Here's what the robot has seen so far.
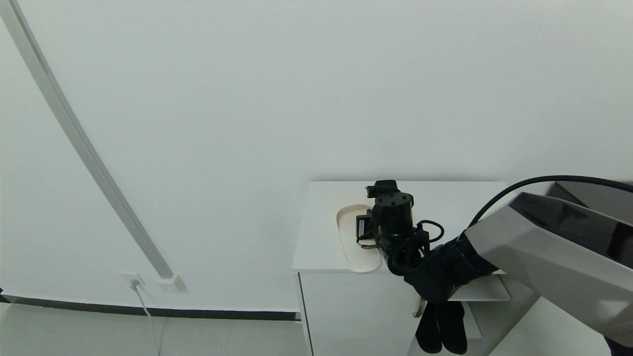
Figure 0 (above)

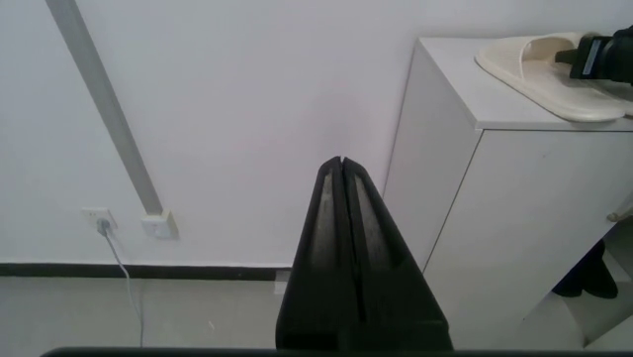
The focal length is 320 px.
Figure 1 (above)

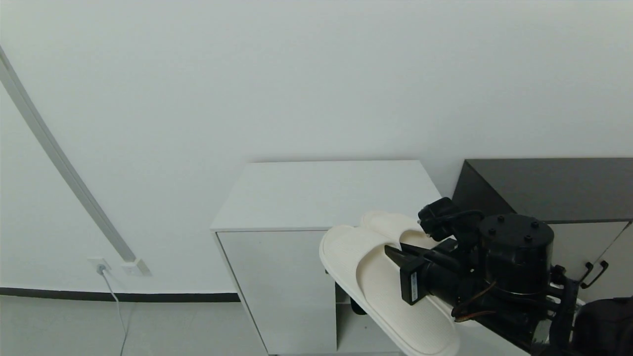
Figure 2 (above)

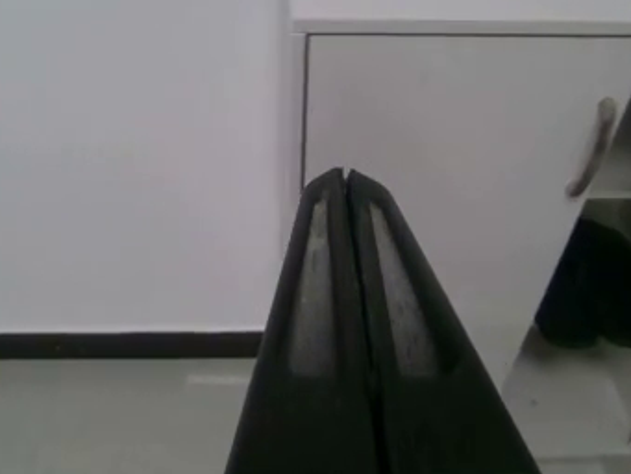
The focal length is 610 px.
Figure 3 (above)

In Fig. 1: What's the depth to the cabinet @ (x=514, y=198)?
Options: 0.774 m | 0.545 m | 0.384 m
0.384 m
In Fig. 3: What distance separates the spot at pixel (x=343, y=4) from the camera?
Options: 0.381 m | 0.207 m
0.381 m
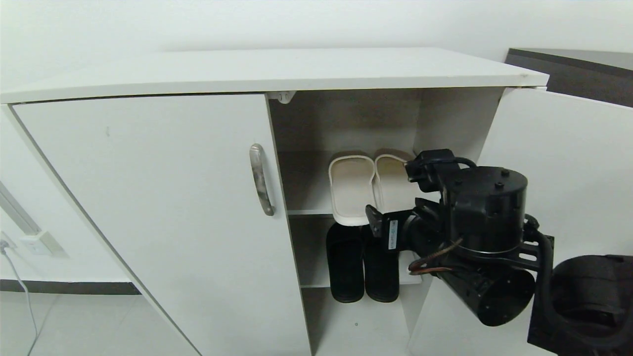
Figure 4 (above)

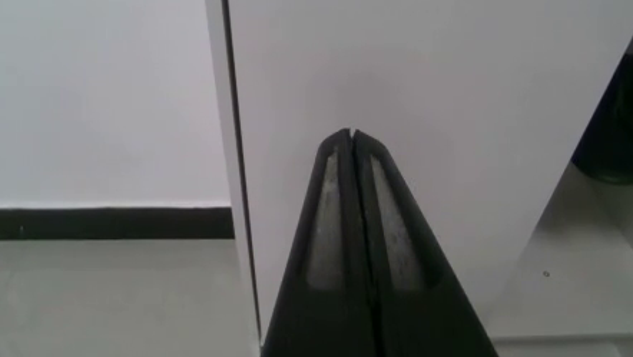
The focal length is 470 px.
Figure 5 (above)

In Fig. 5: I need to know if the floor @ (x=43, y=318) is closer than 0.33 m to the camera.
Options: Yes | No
No
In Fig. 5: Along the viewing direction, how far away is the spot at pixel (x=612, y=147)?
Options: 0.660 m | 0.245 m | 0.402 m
0.402 m
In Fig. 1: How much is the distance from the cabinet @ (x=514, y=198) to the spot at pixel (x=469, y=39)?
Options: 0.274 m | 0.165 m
0.274 m
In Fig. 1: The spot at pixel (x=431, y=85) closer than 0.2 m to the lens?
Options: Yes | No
No
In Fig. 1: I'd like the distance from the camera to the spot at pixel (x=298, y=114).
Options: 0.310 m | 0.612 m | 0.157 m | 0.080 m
0.612 m
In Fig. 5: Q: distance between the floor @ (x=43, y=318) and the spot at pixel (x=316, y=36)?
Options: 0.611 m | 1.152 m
0.611 m
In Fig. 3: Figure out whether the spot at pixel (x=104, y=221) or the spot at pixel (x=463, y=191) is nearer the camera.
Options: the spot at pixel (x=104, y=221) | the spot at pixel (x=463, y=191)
the spot at pixel (x=463, y=191)
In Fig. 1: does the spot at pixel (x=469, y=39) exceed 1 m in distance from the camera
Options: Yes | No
No
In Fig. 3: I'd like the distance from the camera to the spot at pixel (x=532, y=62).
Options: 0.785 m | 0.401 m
0.401 m
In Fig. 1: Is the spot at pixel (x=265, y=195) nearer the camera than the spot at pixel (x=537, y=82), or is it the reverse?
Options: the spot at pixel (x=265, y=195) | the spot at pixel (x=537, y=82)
the spot at pixel (x=537, y=82)
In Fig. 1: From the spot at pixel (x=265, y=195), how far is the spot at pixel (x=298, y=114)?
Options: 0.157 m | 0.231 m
0.231 m
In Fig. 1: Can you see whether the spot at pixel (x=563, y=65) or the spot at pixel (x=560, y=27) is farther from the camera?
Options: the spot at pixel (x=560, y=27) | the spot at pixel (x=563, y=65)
the spot at pixel (x=560, y=27)
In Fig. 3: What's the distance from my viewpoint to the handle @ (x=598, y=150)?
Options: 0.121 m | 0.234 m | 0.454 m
0.454 m
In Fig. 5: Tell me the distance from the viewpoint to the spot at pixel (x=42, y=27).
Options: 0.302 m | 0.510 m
0.510 m
